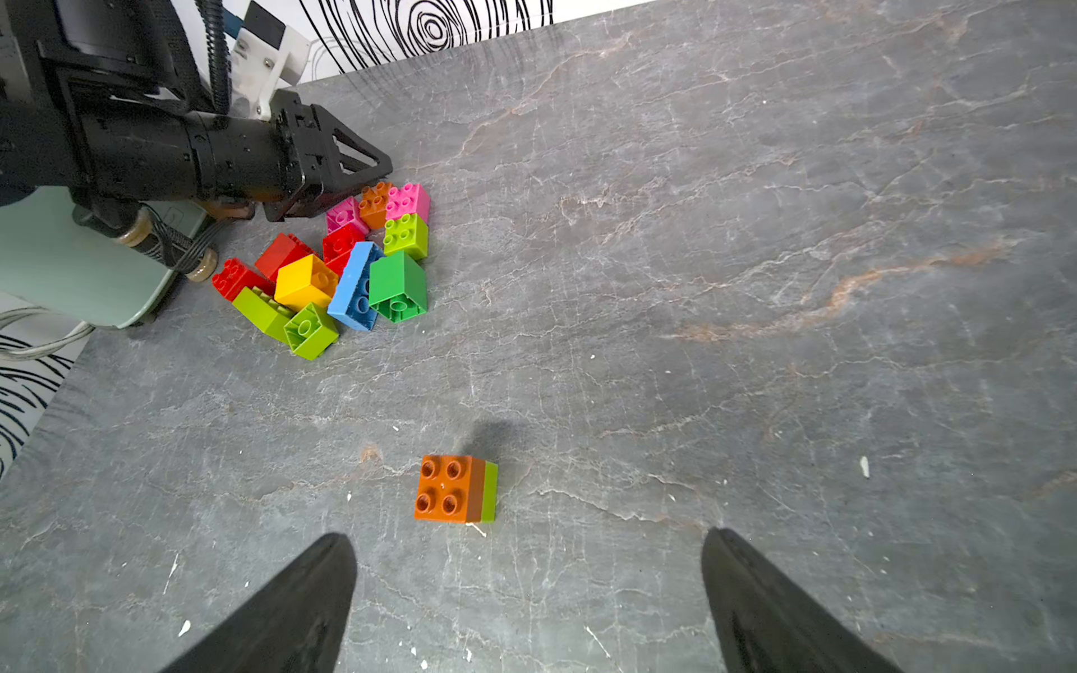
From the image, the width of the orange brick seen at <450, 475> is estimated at 1.4 in.
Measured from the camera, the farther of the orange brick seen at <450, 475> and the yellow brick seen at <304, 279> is the yellow brick.
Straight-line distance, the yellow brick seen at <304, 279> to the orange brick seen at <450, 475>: 8.8 in.
